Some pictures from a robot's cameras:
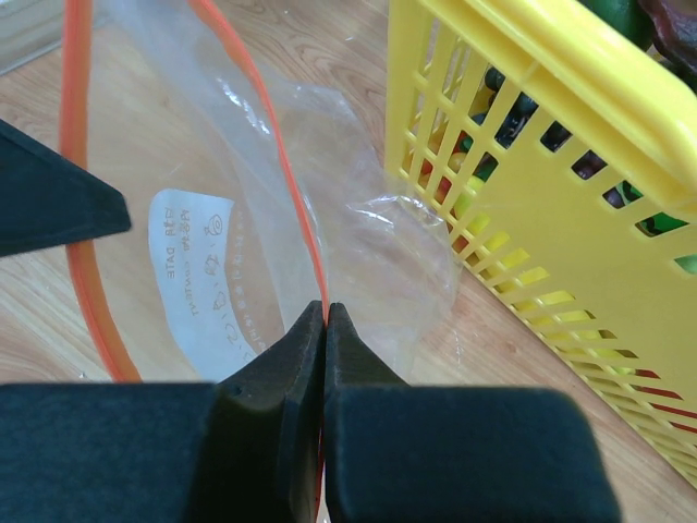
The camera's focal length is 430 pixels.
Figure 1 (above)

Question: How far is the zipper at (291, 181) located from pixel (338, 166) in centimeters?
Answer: ~4.4 cm

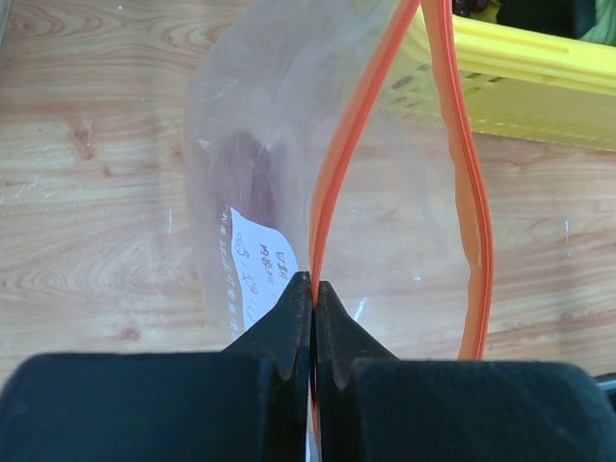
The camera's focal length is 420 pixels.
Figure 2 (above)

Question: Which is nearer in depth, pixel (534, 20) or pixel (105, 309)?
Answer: Going with pixel (534, 20).

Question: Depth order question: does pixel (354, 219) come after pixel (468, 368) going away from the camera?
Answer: Yes

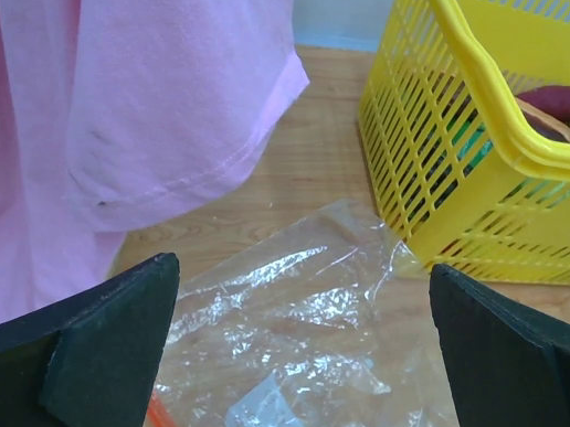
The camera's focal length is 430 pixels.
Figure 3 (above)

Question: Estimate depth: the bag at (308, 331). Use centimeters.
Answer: Estimated at 40.5 cm.

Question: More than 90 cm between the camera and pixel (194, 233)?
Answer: No

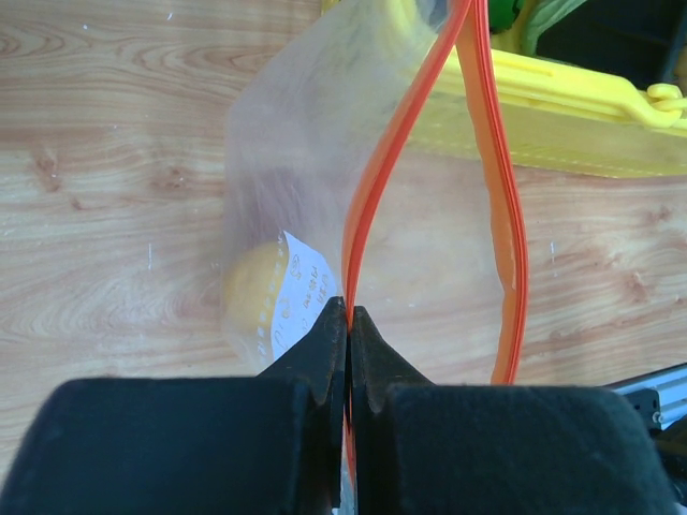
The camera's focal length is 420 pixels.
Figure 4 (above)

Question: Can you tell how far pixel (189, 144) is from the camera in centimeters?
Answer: Depth: 35.3 cm.

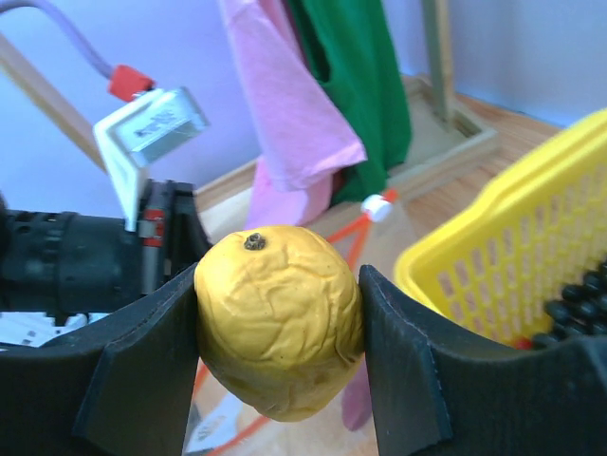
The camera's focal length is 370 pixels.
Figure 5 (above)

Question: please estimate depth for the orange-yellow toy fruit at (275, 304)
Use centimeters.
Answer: Depth: 10.8 cm.

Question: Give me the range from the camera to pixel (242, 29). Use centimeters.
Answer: It's about 31.7 cm away.

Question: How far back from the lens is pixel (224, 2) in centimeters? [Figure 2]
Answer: Roughly 37.6 cm.

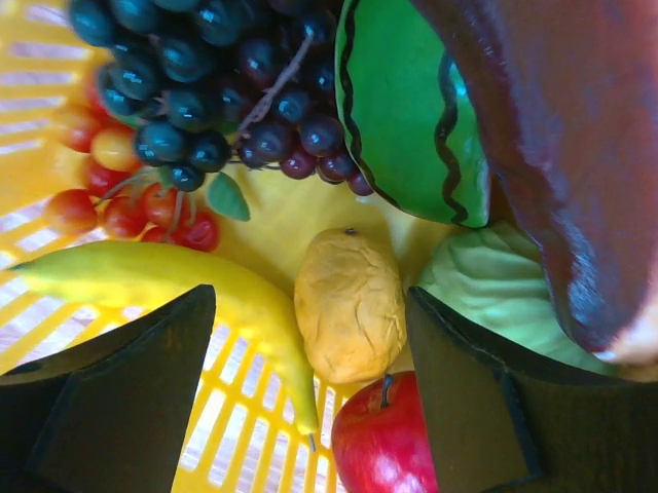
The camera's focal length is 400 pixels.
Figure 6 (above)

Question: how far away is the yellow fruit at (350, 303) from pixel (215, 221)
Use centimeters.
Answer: They're about 9.1 cm apart.

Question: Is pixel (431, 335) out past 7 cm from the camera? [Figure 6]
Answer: Yes

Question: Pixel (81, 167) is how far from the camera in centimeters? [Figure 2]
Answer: The depth is 35.5 cm.

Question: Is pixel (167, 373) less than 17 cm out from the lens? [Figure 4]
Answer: No

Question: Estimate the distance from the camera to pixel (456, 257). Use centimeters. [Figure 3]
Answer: Around 40.4 cm.

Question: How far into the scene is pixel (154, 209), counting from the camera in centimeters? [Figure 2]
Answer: I'd estimate 36.8 cm.

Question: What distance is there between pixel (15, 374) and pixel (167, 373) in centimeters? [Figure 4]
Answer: approx 10.8 cm

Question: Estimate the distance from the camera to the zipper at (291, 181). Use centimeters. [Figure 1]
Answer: That's 34.1 cm.

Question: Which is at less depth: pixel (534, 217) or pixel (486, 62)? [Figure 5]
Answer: Going with pixel (534, 217).

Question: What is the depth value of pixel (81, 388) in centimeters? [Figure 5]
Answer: I'd estimate 6.0 cm.

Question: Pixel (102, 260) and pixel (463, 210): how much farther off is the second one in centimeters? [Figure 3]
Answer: That's about 4.6 cm.

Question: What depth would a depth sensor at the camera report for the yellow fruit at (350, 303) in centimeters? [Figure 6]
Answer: The yellow fruit at (350, 303) sits about 19.6 cm away.

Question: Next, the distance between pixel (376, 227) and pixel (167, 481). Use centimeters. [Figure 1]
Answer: Roughly 32.3 cm in a straight line.

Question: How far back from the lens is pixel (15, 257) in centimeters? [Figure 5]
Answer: Maybe 19.1 cm.

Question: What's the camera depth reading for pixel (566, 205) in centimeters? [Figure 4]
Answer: Depth: 49.1 cm.

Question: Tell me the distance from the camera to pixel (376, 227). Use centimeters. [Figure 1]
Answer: Maybe 34.7 cm.

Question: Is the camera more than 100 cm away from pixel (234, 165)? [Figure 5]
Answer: No

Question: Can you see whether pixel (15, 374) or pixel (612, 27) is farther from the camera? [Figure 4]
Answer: Pixel (15, 374), it's more distant.

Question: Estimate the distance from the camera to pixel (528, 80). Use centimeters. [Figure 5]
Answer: The camera is 59.6 cm from pixel (528, 80).

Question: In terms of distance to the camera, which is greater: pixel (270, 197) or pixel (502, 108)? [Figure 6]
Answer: Pixel (270, 197) is the farther one.

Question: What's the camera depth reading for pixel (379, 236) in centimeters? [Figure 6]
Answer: Its depth is about 23.5 cm.

